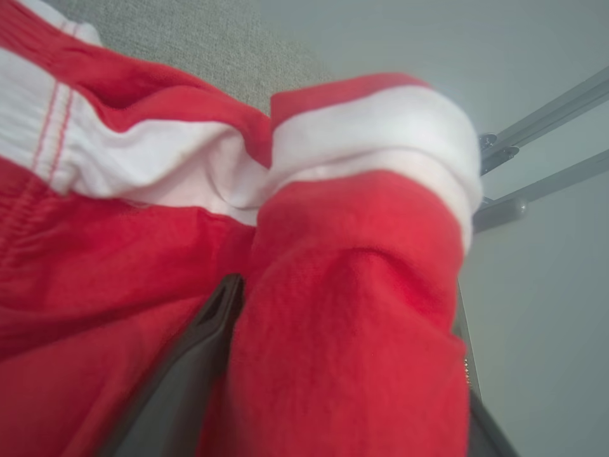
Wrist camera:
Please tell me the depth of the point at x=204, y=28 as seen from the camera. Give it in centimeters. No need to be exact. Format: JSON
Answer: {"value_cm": 19}
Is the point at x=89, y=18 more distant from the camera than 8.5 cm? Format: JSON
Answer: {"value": true}
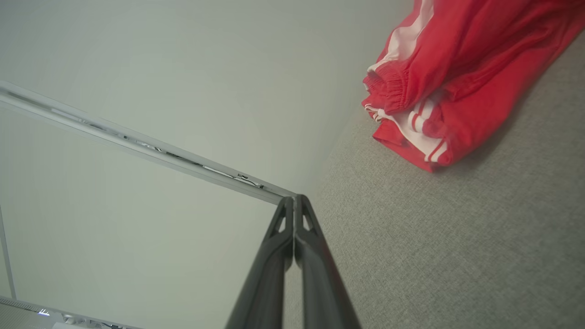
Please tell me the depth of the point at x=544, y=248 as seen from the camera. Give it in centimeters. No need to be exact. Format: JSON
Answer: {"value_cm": 15}
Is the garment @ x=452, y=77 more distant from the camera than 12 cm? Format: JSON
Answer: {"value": true}
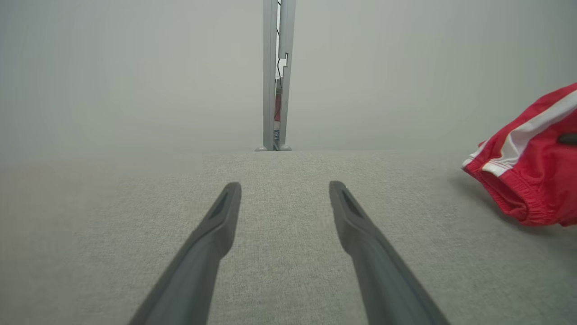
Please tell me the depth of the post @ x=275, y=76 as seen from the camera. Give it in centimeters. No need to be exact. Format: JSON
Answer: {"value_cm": 59}
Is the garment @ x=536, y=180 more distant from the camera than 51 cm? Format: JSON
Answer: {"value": false}
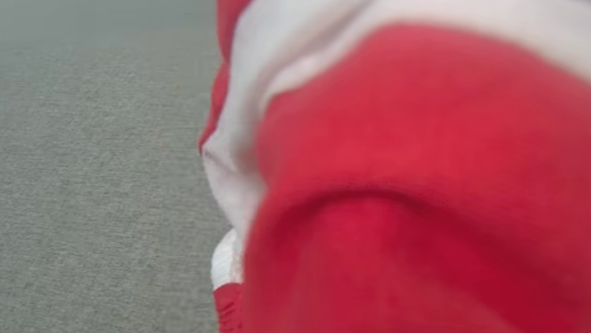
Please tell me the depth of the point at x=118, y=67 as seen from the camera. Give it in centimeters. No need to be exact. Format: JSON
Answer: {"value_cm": 39}
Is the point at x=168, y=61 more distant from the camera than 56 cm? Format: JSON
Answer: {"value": false}
